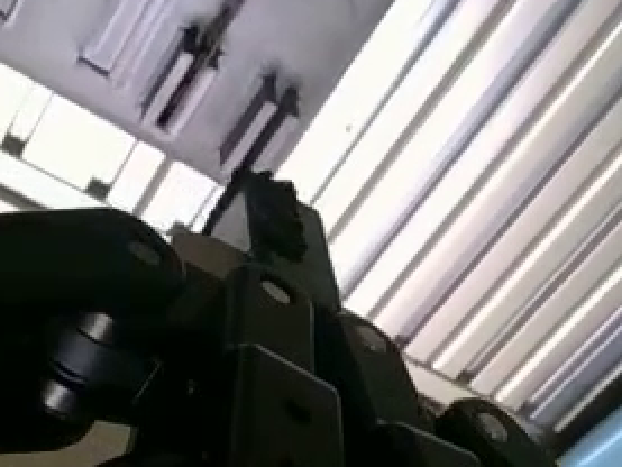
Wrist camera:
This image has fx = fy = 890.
Question: how far apart pixel (x=234, y=239) and pixel (x=495, y=162)
(in m) A rough figure will do.
Answer: 0.26

Question: how far apart pixel (x=385, y=34) and pixel (x=151, y=306)
(in m) A rough figure will do.
Answer: 0.27

Question: how far apart pixel (x=434, y=429) and pixel (x=322, y=149)
(in m) A rough figure will do.
Answer: 0.26

Question: Need the closer of pixel (x=151, y=306) and pixel (x=322, y=149) to the camera.
Answer: pixel (x=151, y=306)

